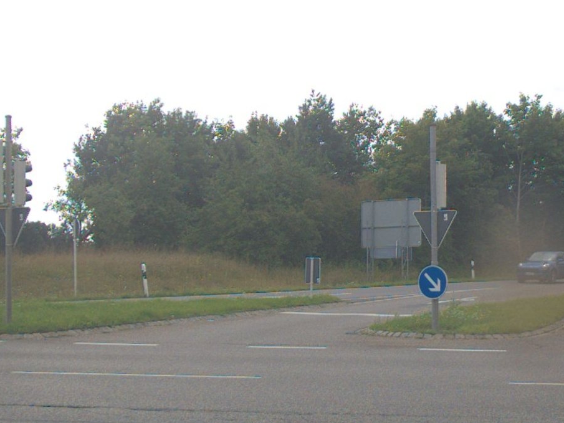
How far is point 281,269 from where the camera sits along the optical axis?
4819cm

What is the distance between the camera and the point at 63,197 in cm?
4862

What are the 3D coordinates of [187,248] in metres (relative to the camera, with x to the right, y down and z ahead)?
(-4.78, 1.80, 52.42)

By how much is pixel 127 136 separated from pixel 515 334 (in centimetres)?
4926

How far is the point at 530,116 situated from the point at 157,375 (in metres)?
60.2

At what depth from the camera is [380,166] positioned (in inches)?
2400

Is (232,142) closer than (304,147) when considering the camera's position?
No

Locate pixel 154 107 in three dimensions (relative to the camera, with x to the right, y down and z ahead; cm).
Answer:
(-819, -642, 6727)

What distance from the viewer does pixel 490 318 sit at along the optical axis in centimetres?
2038

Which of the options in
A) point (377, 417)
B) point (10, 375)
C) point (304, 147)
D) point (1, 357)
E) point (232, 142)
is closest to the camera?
point (377, 417)

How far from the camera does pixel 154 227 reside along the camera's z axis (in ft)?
185

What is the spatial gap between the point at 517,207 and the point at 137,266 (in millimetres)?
34796

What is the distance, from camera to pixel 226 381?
39.5 feet

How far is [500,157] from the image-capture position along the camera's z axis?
71.3 meters

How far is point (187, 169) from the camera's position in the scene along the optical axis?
6284 cm

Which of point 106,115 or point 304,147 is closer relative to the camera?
point 304,147

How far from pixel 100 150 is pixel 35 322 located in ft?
152

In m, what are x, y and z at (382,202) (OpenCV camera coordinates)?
(4.98, -0.41, 49.83)

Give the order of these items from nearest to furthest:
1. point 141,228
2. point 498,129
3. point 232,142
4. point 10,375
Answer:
point 10,375, point 141,228, point 232,142, point 498,129

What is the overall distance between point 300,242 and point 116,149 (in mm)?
18811

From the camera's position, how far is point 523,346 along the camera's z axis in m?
16.0

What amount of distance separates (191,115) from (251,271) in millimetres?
24359

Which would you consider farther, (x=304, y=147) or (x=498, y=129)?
(x=498, y=129)
